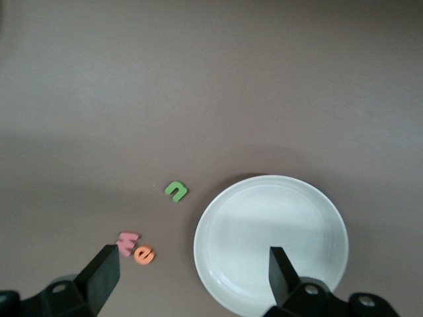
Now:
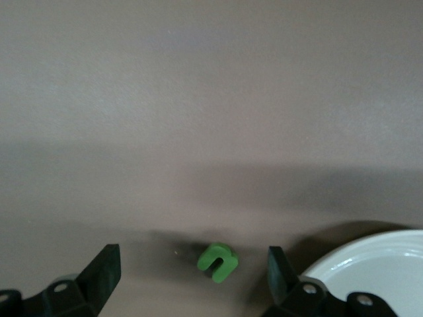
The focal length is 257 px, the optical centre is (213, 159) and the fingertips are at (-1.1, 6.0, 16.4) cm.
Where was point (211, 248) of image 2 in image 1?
[172, 182]
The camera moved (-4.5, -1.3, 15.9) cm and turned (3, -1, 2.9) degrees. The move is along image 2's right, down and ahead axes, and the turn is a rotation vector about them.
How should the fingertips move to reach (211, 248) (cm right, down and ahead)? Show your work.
Match in image 1: (172, 182)
Lens distortion: small
Without the rotation = (172, 182) rotated by (-3, 1, -2.9) degrees = (178, 198)
Disparity in y = 198 − 248 = -50 px
Pixels from centre = 198 − 159 = 39 px
Depth = (focal length × move down − pixels from centre × move ahead) / disparity = (257 × (-1.3) − 39 × 15.9) / (-50) = (-334.1 − 620.1) / (-50) = -954.2 / (-50) = 19.1 cm
Right of the camera = (x − centre x) × depth / focal length = (211 − 213) × 19.1 / 257 = -0.1 cm
Down from the camera = (y − centre y) × depth / focal length = (248 − 159) × 19.1 / 257 = 6.6 cm
From the fingertips = (right, down, depth) − fingertips = (-0.1, 6.6, 19.1) − (-1.1, 6.0, 16.4) = (1.0, 0.6, 2.7) cm
Between the fingers? no
